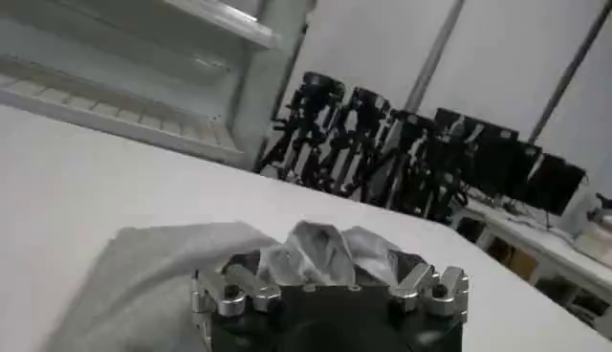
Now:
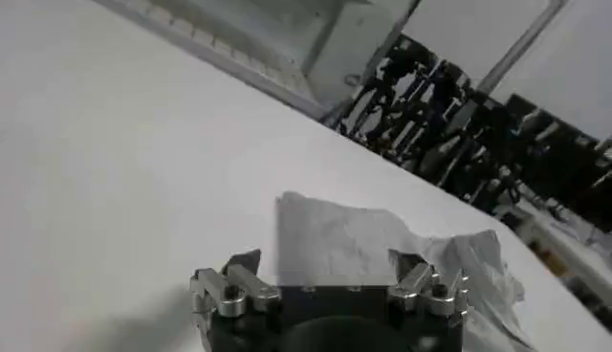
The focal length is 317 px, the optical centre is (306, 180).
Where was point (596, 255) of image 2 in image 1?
[558, 240]
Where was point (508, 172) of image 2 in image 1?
[451, 178]
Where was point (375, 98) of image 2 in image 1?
[301, 135]
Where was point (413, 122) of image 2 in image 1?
[347, 151]
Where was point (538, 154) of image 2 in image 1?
[471, 155]
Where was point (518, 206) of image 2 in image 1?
[469, 207]
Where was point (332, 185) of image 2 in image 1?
[214, 219]
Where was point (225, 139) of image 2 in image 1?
[65, 192]
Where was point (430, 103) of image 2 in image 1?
[358, 130]
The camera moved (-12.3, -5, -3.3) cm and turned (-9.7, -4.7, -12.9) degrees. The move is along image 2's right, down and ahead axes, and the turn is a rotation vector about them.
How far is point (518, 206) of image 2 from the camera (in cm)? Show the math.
Match in image 1: (469, 207)
Lens distortion: small
With the camera's turn undone = (469, 207) rotated by (9.7, 4.7, 12.9) degrees = (497, 194)
Disparity in x = 497 − 518 = -21 px
Pixels from centre = 497 − 306 = 191 px
Depth = (focal length × move right − pixels from centre × move ahead) ÷ disparity = (317 × (-12.3) − 191 × (-3.3)) ÷ (-21) = (-3899.1 − (-630.3)) ÷ (-21) = -3268.8 ÷ (-21) = 155.7 cm
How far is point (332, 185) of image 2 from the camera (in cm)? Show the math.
Match in image 1: (214, 219)
Lens distortion: small
With the camera's turn undone = (214, 219) rotated by (9.7, 4.7, 12.9) degrees = (241, 147)
Disparity in x = 241 − 332 = -91 px
Pixels from centre = 241 − 306 = -65 px
Depth = (focal length × move right − pixels from centre × move ahead) ÷ disparity = (317 × (-12.3) − (-65) × (-3.3)) ÷ (-91) = (-3899.1 − 214.5) ÷ (-91) = -4113.6 ÷ (-91) = 45.2 cm
